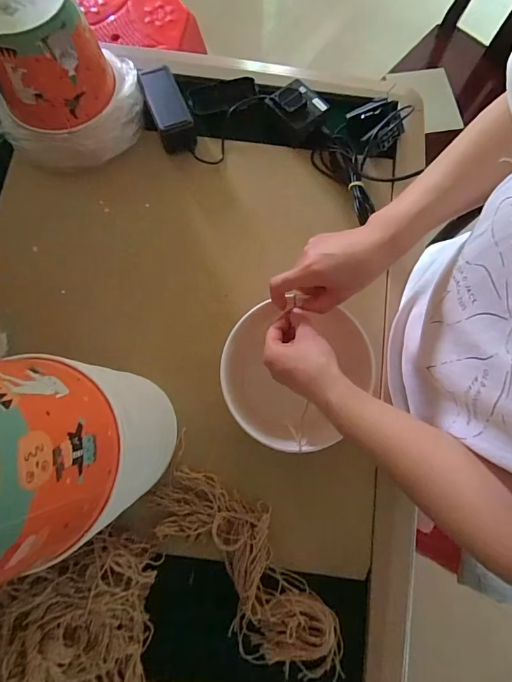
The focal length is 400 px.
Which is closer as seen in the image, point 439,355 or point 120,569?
point 439,355

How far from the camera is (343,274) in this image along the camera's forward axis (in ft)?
1.29

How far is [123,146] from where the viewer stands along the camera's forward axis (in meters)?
0.59

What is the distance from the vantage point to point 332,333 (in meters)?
0.67

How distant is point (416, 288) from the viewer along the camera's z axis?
1.601 feet

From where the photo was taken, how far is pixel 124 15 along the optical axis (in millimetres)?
858

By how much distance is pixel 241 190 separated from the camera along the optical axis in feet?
2.05

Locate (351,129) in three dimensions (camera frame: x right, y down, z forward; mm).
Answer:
(149, -331, 593)

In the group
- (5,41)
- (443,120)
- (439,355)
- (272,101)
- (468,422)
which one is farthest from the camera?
(443,120)

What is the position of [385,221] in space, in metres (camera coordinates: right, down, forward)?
(0.127, -0.119, 0.382)

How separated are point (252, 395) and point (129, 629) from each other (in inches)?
12.08

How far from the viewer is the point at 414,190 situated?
1.250 feet

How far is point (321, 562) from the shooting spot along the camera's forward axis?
0.54 metres

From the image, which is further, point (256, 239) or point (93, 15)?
point (93, 15)

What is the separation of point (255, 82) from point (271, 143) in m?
0.11

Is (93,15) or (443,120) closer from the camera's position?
(93,15)

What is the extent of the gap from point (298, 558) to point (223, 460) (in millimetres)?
152

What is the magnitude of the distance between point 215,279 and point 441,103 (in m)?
0.84

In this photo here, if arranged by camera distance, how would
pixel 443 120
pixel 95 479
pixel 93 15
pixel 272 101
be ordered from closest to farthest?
pixel 95 479
pixel 272 101
pixel 93 15
pixel 443 120

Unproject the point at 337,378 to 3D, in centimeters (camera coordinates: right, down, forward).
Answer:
(7.6, 3.2, 37.7)

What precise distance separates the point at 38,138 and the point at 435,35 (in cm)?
111.3

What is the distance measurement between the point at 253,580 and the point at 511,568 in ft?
0.97

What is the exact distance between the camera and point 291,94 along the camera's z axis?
57.3 cm
